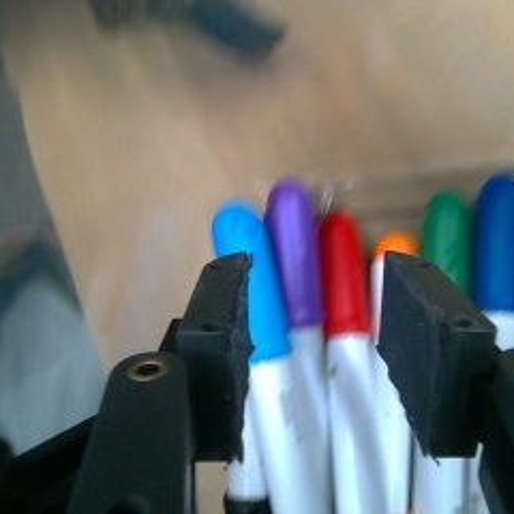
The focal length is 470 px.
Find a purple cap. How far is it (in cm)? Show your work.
Pixel: (290, 208)
Opposite edges: (282, 180), (314, 324)
Size in the image = sqrt((314 - 282)^2 + (324 - 180)^2) = 148 px
Actual size: about 4.9 cm
Distance from the camera = focal length * actual size / size in the image = 470 * 4.9 / 148 = 15.6 cm
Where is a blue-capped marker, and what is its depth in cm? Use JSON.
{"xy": [296, 480], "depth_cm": 13.6}
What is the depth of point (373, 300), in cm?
15.9
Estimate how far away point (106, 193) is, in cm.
21.7
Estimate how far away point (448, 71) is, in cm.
18.8
